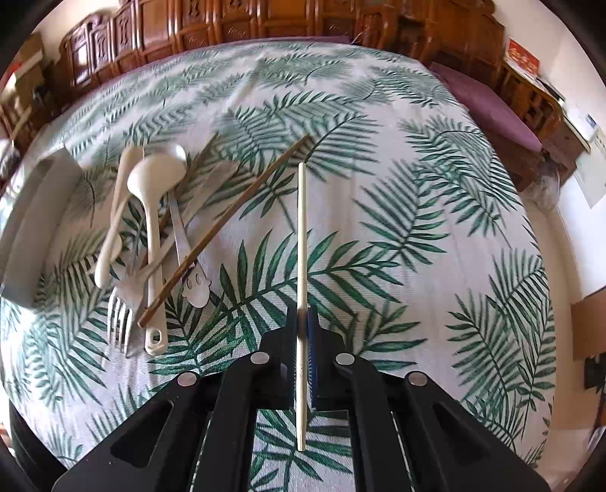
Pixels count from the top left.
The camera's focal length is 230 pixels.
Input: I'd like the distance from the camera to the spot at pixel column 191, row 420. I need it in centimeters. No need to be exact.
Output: 5 cm.
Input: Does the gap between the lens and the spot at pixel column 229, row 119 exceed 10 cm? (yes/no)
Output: Yes.
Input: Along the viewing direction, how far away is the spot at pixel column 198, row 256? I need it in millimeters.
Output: 150 mm.
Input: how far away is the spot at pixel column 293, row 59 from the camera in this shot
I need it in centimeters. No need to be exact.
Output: 31 cm.
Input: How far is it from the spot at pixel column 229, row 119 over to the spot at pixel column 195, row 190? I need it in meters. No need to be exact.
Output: 0.10 m.
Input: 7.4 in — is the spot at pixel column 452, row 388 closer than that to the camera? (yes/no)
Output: Yes.
